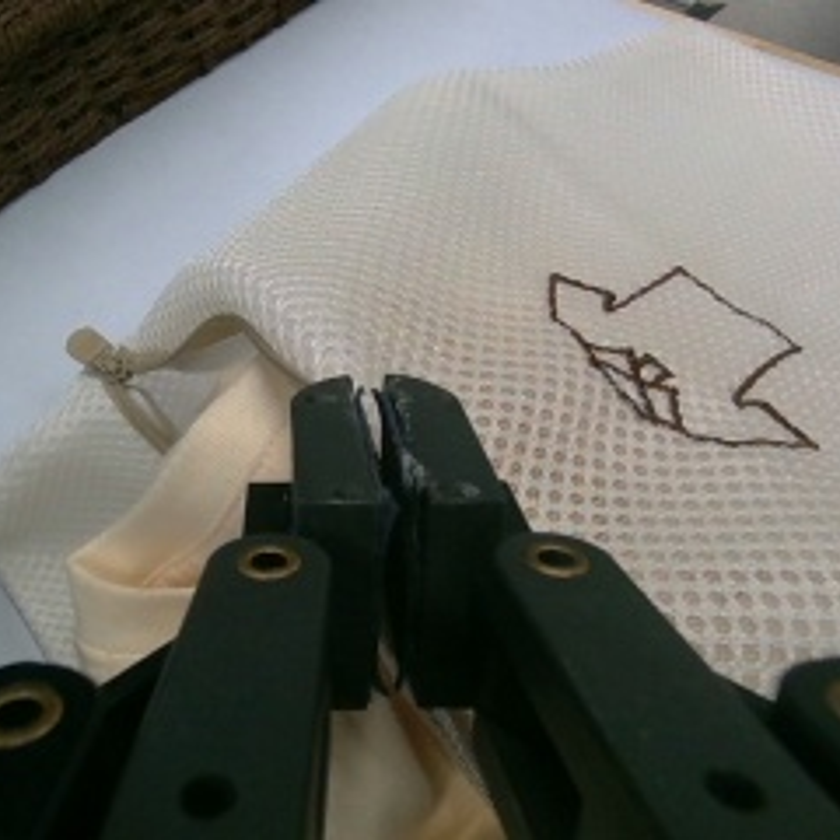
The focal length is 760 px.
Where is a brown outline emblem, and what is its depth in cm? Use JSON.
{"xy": [677, 362], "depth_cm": 23.7}
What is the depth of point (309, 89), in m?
0.359
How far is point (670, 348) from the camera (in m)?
0.240
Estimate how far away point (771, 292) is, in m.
0.254
